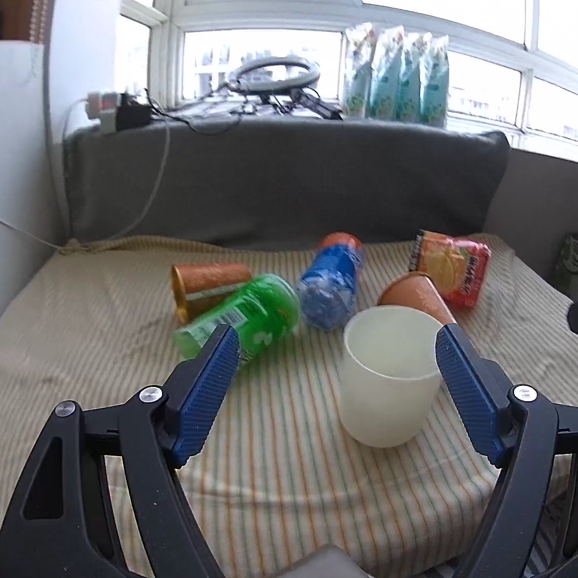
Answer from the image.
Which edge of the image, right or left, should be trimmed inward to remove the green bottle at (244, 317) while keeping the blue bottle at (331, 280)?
left
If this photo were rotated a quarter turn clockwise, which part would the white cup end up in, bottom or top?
bottom
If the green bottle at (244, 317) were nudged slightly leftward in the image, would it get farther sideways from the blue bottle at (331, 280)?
yes
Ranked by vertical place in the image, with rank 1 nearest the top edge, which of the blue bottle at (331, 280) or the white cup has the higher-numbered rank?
the white cup
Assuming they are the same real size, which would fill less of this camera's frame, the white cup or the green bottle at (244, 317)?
the green bottle
